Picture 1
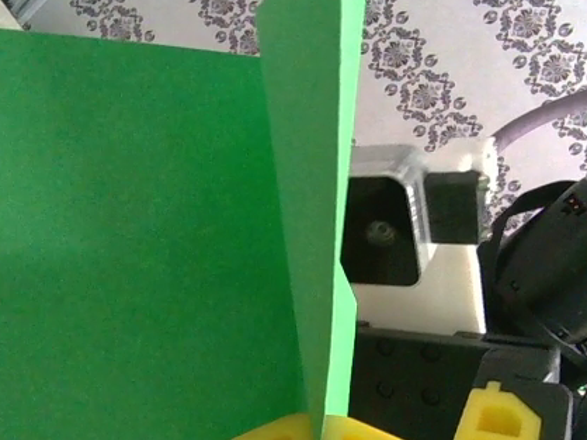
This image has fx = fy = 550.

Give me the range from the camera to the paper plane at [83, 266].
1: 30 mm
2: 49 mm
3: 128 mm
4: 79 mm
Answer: 3: 128 mm
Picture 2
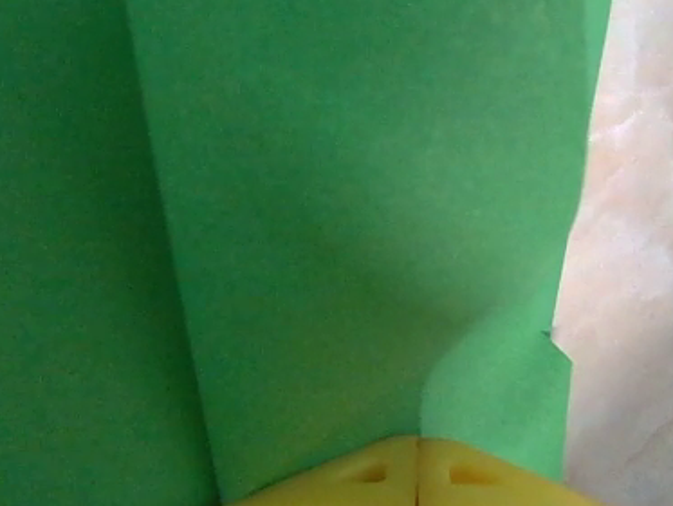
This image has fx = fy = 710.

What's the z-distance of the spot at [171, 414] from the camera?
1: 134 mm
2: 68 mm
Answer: 2: 68 mm
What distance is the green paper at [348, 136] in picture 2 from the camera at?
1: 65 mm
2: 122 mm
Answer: 1: 65 mm
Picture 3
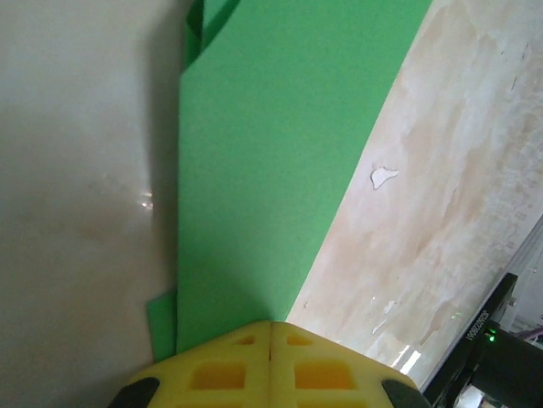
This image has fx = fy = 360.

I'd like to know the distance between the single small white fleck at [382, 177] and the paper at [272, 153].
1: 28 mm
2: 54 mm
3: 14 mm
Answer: 2: 54 mm
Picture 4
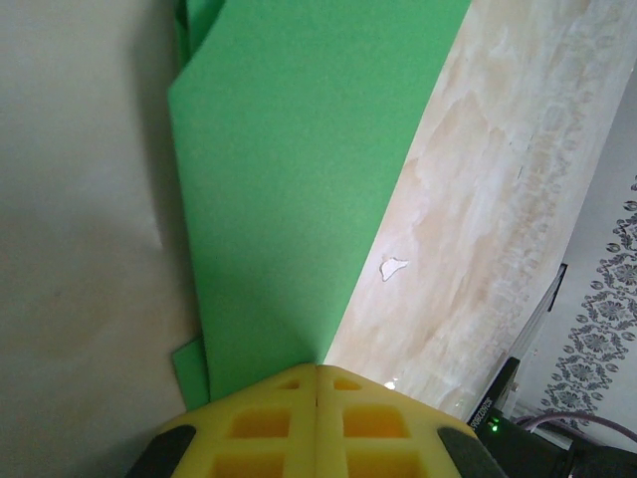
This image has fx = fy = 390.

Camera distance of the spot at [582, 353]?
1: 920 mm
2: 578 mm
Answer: 2: 578 mm
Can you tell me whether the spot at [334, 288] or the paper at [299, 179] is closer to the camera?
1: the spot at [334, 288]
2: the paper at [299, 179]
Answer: 2: the paper at [299, 179]
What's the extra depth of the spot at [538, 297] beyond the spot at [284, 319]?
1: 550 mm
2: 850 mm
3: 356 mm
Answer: 3: 356 mm
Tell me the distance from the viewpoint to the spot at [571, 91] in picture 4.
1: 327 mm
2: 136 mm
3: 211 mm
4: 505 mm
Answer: 3: 211 mm
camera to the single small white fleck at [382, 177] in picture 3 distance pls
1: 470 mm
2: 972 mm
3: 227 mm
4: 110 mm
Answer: 4: 110 mm
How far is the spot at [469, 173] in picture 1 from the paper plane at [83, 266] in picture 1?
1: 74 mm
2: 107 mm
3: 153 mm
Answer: 2: 107 mm
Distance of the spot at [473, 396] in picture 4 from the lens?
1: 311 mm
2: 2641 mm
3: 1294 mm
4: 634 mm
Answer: 1: 311 mm
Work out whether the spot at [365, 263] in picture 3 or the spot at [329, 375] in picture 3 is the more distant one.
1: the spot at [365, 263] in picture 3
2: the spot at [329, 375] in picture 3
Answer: 1: the spot at [365, 263] in picture 3
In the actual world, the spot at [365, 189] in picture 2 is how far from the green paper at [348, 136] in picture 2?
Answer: 6 mm
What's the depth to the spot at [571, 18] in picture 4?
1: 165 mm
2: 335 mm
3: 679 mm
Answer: 1: 165 mm
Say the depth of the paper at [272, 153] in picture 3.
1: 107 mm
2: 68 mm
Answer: 2: 68 mm
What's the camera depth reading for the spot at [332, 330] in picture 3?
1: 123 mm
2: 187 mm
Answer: 1: 123 mm
